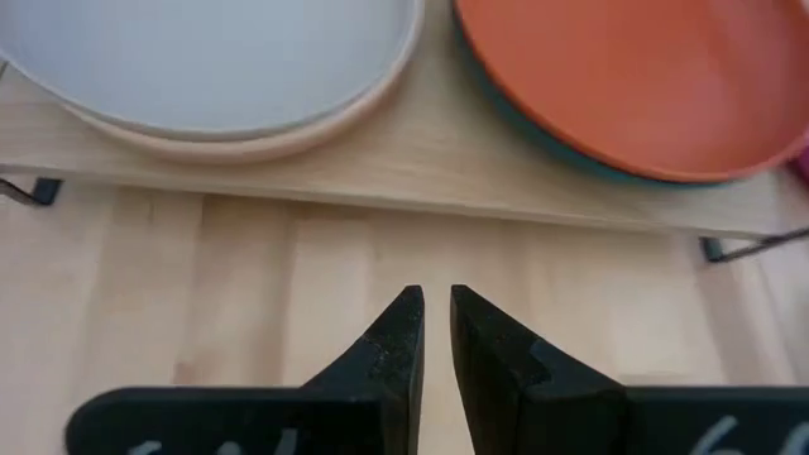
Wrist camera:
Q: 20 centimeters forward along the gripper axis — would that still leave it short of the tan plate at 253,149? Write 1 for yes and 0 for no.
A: 0
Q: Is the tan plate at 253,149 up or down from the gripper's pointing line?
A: up
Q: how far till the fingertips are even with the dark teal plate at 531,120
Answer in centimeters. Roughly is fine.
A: about 9 centimeters
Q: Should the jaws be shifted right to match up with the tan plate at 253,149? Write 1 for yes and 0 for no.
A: 0
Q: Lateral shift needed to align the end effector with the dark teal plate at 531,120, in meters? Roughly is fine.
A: right by 0.05 meters
